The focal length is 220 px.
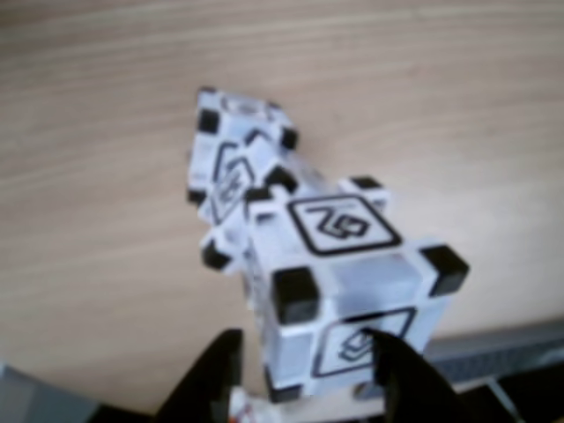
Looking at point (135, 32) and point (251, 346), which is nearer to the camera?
point (135, 32)

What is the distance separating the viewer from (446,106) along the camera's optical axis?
0.162 m

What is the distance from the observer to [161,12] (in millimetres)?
142

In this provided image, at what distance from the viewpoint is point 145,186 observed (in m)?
0.190

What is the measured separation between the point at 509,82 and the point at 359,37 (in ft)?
0.386

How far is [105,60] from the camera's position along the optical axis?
0.501 ft

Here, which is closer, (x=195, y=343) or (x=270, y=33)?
(x=270, y=33)

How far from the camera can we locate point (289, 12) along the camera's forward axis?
142mm

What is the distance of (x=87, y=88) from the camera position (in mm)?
160

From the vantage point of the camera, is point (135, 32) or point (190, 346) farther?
point (190, 346)

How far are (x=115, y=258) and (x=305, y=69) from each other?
245 mm

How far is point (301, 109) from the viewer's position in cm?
16.4

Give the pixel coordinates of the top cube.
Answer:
(352, 292)

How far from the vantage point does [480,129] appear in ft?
0.553

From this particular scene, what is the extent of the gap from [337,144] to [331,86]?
42 mm

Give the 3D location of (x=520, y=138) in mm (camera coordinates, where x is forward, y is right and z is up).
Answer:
(171, 197, 58)

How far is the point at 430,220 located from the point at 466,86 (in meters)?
0.109

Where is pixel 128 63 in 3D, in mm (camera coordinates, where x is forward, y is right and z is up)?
(153, -105, 105)
